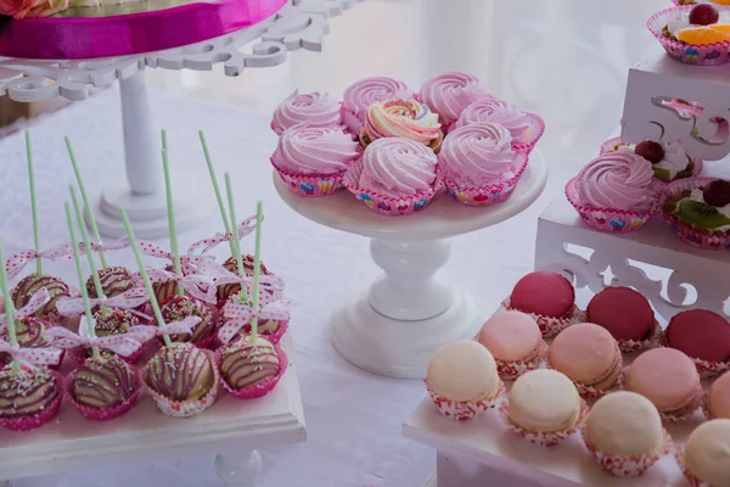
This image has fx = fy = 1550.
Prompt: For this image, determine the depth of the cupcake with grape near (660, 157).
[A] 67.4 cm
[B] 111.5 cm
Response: B

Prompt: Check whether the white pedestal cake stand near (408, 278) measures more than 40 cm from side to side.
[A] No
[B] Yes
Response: A

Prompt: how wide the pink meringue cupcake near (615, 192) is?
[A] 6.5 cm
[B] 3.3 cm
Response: A

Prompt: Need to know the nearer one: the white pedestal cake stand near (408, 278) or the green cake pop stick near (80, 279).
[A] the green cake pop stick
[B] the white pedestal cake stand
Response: A

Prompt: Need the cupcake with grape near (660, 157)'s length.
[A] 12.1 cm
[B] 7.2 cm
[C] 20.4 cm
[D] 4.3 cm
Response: B

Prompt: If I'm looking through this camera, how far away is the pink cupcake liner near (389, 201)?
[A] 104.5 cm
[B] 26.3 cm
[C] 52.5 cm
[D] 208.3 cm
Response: A

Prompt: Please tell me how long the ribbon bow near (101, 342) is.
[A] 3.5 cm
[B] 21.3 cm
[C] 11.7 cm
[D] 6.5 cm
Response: D

